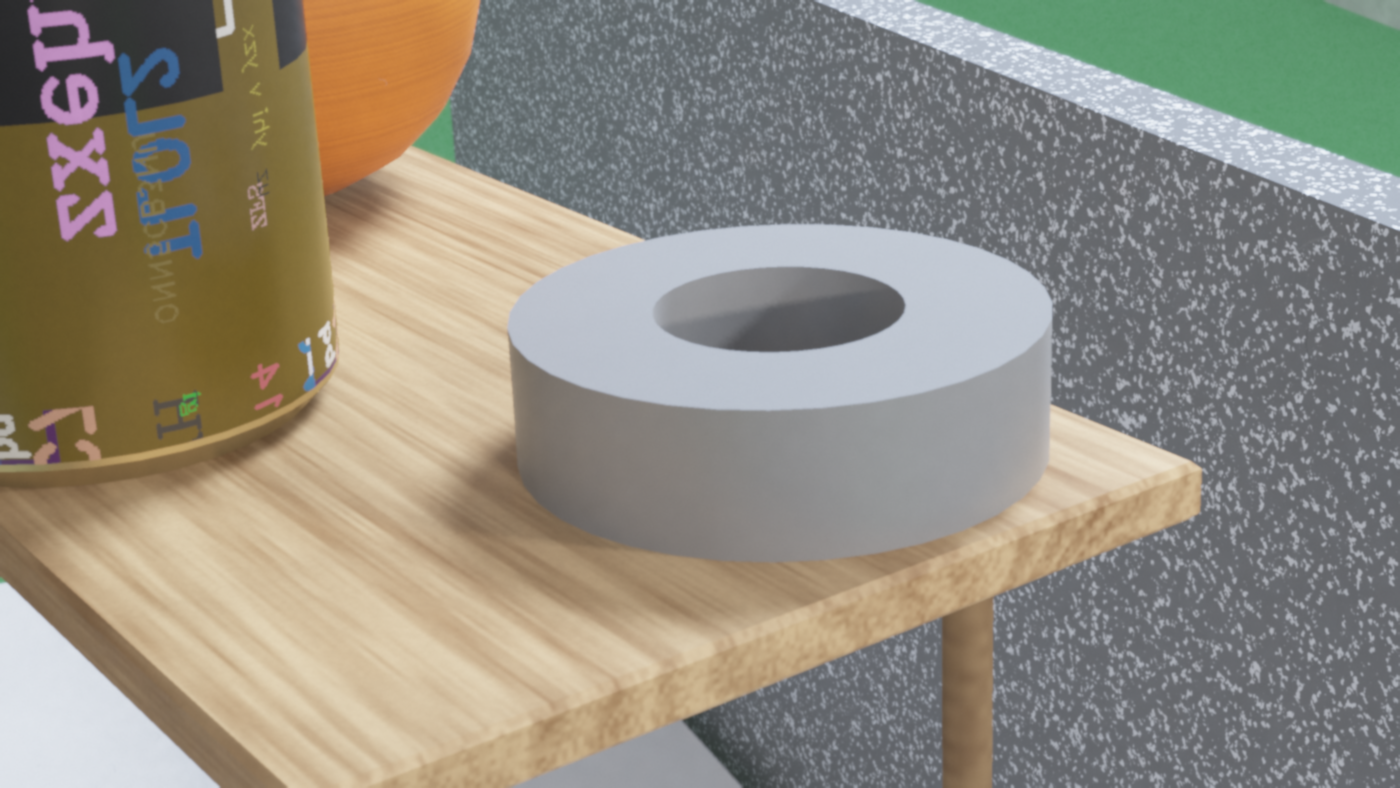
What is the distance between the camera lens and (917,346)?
277mm

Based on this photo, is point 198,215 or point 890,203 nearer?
point 198,215

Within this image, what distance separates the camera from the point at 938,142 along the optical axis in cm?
53.0

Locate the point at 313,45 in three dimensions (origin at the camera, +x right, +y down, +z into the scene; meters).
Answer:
(-0.061, -0.055, 0.368)

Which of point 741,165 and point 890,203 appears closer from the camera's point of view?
point 890,203

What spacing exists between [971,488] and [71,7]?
120mm

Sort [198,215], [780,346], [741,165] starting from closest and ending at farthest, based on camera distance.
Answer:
[198,215]
[780,346]
[741,165]

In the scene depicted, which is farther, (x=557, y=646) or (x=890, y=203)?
(x=890, y=203)

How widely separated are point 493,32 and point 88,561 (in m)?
0.55

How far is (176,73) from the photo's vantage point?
11.04 inches

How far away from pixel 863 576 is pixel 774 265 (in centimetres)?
5.9

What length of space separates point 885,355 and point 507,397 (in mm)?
66

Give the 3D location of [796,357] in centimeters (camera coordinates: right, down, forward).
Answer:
(1.1, -0.4, 27.5)

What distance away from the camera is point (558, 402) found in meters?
0.27

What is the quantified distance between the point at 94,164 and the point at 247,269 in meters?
0.03

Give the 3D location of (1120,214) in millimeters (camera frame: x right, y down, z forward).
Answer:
(85, -36, 466)

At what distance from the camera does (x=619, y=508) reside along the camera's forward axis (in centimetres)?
27.2

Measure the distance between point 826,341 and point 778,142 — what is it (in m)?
0.31

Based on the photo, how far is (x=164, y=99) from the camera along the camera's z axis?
0.920ft

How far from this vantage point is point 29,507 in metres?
0.29

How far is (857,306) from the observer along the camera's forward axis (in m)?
0.30

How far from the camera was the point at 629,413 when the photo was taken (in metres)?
0.27

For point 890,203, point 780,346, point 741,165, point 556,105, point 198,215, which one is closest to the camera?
point 198,215
